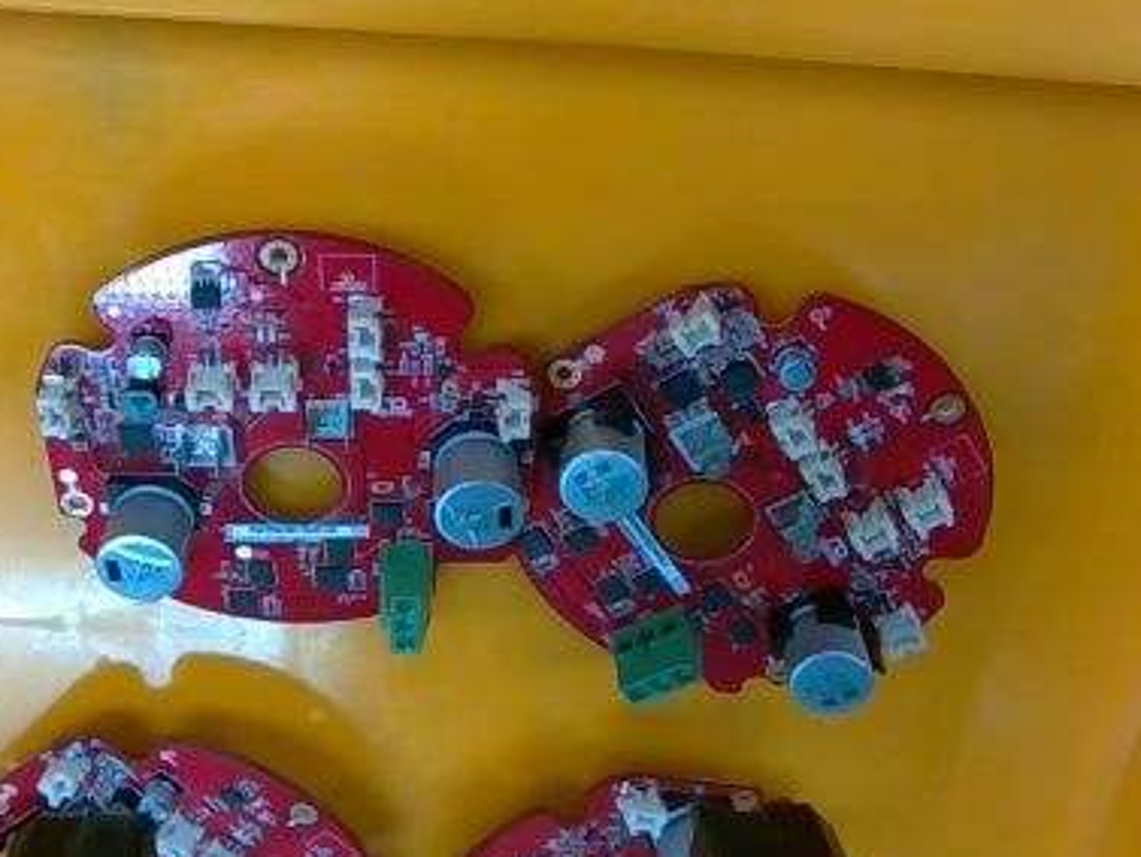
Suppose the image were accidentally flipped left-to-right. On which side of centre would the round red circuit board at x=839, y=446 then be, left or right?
Left.
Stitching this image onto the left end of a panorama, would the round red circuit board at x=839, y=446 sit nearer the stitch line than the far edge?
Yes.
